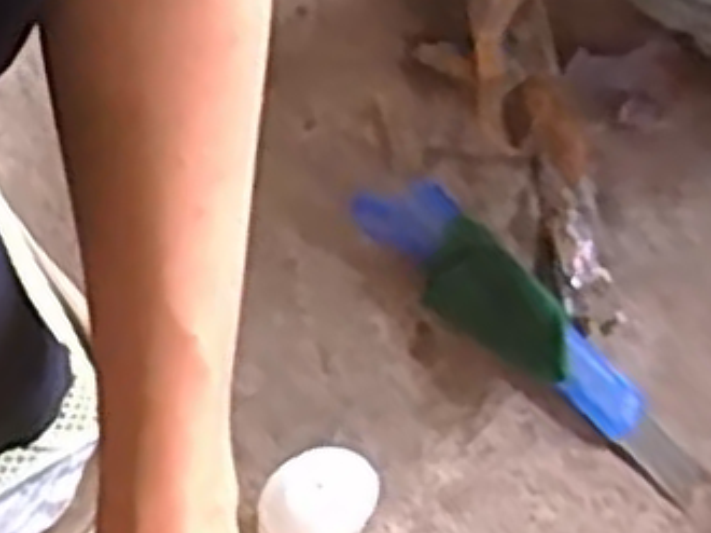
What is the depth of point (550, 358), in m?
0.503
